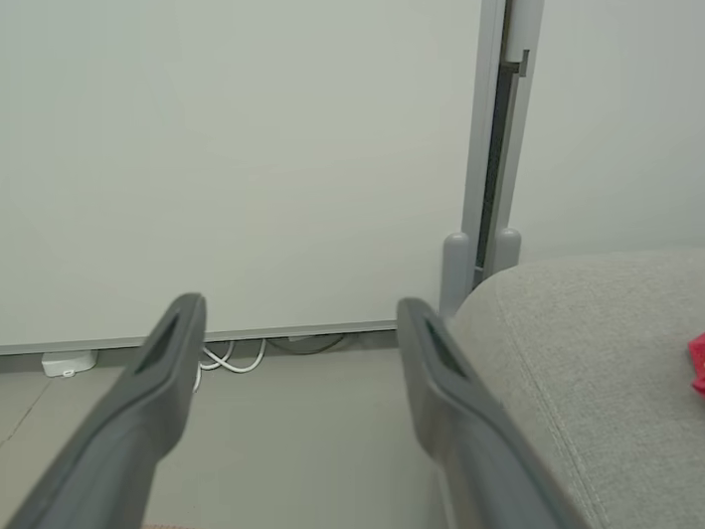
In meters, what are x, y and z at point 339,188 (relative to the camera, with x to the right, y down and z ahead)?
(-0.021, -0.113, 0.731)

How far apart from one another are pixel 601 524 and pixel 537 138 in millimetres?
572

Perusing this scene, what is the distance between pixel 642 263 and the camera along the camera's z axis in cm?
46.8

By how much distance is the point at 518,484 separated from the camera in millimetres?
67

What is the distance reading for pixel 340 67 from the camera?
0.648m

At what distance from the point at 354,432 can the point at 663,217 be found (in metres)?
0.588

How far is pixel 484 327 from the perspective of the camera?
44.8 cm

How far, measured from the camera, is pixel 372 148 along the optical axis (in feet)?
2.316

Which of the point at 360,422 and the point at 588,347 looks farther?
the point at 360,422

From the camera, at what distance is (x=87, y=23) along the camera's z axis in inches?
23.22

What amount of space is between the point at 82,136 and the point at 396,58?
44.5cm

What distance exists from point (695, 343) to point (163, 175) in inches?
25.40

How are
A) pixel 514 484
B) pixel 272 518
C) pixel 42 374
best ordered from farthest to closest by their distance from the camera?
pixel 42 374, pixel 272 518, pixel 514 484

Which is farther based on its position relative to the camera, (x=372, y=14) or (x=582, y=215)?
(x=582, y=215)

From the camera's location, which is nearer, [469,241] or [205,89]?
[205,89]

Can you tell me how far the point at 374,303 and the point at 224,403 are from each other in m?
0.307

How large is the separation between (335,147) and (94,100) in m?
0.336

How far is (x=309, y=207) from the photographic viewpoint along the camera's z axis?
741 mm

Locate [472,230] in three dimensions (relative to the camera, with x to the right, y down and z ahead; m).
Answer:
(0.187, -0.054, 0.790)

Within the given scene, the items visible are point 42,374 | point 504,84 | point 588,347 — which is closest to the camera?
point 588,347

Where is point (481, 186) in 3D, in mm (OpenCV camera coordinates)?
(191, -117, 753)

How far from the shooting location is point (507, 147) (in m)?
0.725

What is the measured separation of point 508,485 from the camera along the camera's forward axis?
0.220 ft
